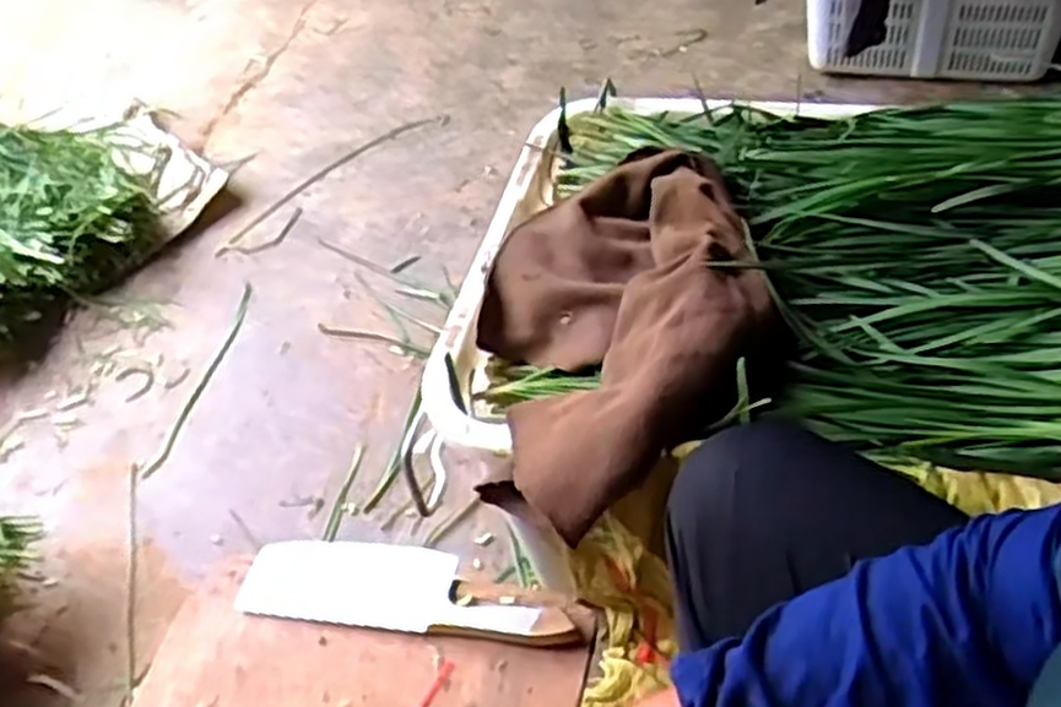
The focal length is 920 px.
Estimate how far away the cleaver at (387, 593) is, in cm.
73.5
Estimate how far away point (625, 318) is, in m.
0.73
